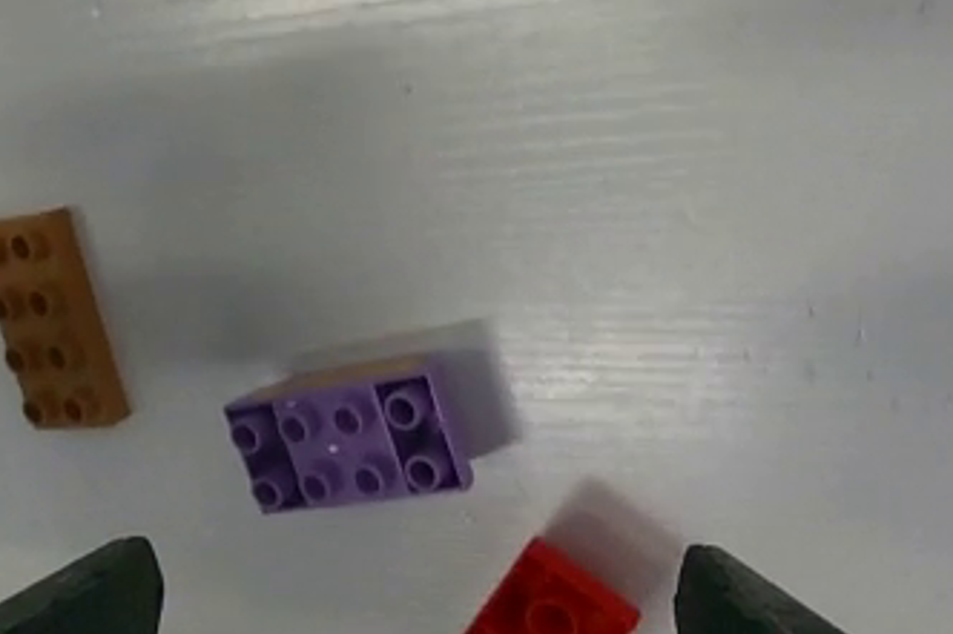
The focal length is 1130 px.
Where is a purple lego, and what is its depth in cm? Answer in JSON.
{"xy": [345, 434], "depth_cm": 27.6}
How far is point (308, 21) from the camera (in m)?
0.261
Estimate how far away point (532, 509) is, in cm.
28.7
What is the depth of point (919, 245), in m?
0.224
